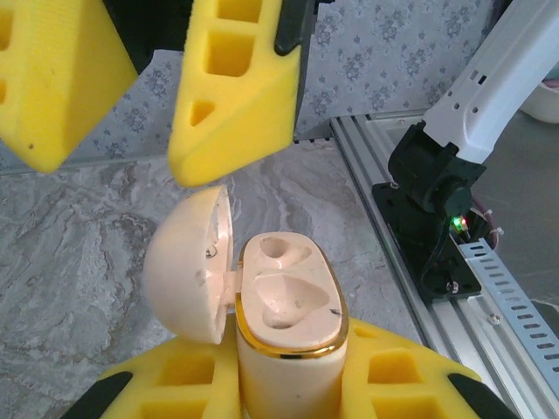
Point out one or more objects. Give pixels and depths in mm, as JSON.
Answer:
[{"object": "charging case", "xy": [293, 305], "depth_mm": 68}]

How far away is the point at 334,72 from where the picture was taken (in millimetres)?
605

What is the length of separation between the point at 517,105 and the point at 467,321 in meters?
0.223

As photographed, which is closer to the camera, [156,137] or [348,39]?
[348,39]

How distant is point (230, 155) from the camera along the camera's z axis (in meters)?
0.080

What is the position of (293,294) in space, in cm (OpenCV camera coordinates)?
(0.3, 1.7, 6.9)

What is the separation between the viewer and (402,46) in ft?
1.940

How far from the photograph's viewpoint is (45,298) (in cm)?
39.6

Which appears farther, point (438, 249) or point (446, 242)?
point (446, 242)

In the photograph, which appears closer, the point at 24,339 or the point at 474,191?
the point at 24,339

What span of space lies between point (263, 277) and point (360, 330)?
0.026 m

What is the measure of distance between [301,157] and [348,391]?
0.533 m

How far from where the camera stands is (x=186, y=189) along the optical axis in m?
0.524

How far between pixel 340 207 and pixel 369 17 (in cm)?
31.8

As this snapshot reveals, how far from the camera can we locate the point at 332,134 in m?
0.669

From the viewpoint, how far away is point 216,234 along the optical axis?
76 mm

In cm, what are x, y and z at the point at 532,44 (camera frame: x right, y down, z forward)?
(19.5, -12.6, 25.9)

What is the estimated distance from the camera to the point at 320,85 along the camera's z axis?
0.620 m
